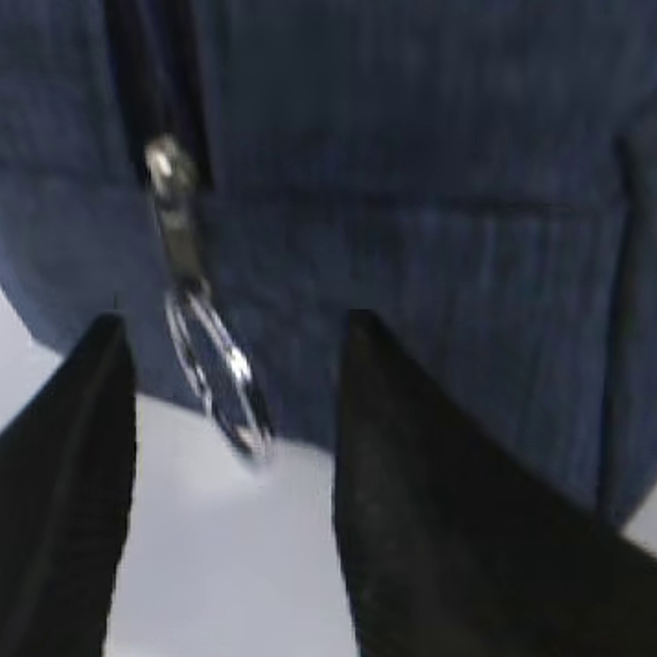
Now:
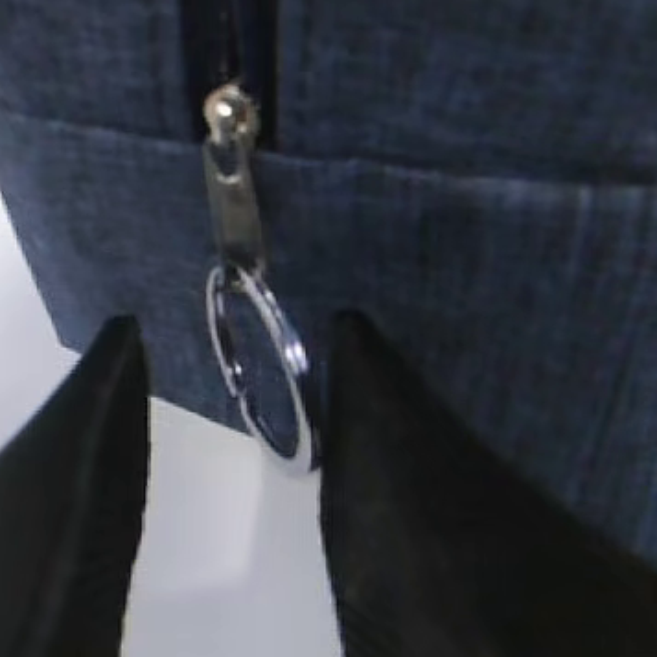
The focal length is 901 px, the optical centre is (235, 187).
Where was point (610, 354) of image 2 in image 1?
[528, 346]
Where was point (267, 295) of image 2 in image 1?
[213, 315]
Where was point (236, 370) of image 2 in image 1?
[199, 376]
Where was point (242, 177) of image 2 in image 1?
[185, 218]
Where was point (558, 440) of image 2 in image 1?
[492, 417]
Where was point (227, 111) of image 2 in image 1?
[168, 169]
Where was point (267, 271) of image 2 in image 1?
[213, 293]
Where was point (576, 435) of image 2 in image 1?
[507, 412]
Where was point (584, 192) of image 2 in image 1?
[489, 217]
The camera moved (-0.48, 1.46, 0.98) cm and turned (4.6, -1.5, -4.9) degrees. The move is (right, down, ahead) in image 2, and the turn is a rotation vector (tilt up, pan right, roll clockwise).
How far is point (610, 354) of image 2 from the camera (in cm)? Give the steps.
Match in image 1: (528, 346)
Lens distortion: small
With the camera's turn undone = (528, 346) rotated by (-4.6, 1.5, 4.9) degrees = (542, 450)
Shift in y = 450 - 354 = 96 px
Pixels from centre = 450 - 187 = 263 px
Depth = (focal length × move down - pixels from centre × move ahead) / shift = (901 × 1.46 - 263 × 0.98) / 96 = (1315.46 - 257.74) / 96 = 1057.72 / 96 = 11.0 cm
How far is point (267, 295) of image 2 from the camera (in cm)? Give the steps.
Match in image 1: (213, 315)
Lens distortion: small
With the camera's turn undone = (213, 315) rotated by (-4.6, 1.5, 4.9) degrees = (222, 388)
Shift in y = 388 - 295 = 93 px
Pixels from centre = 388 - 187 = 201 px
Depth = (focal length × move down - pixels from centre × move ahead) / shift = (901 × 1.46 - 201 × 0.98) / 93 = (1315.46 - 196.98) / 93 = 1118.48 / 93 = 12.0 cm
